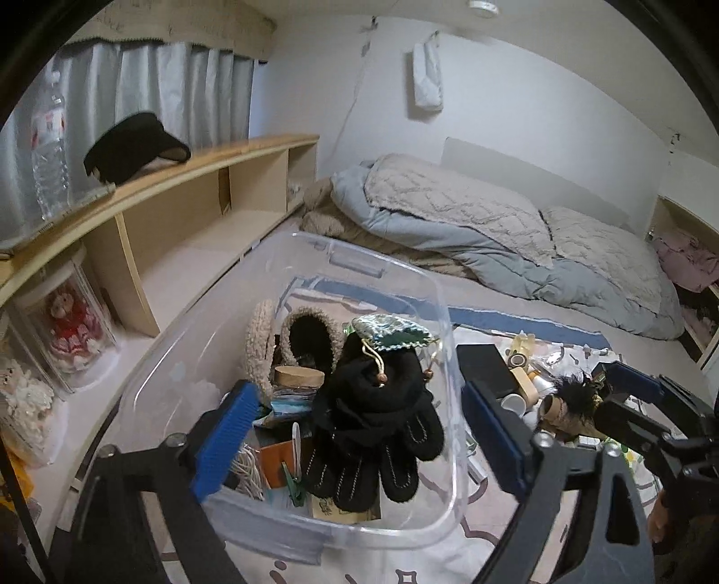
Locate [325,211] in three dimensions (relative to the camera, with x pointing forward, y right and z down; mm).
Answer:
(840, -99, -306)

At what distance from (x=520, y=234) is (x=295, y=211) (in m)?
0.84

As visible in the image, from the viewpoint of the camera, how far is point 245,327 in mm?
328

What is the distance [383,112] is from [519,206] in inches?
26.99

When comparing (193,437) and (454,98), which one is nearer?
(193,437)

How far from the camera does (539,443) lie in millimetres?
64

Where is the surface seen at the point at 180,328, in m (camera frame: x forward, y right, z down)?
(0.210, -0.157, 0.018)

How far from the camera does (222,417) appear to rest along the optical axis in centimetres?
8.3

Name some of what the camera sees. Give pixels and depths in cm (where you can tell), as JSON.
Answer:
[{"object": "green drawstring pouch", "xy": [391, 334], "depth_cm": 31.4}, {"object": "clear plastic bin", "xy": [442, 314]}]

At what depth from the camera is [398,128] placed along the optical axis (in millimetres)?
1002

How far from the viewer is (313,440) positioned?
0.24m

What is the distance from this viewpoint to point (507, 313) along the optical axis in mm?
687

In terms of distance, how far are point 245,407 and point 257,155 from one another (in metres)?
0.75

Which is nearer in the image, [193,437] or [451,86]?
[193,437]

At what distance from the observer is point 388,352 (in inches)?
12.12

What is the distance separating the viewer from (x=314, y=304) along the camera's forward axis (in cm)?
57.8

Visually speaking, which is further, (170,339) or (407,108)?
(407,108)

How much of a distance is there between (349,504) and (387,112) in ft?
4.18
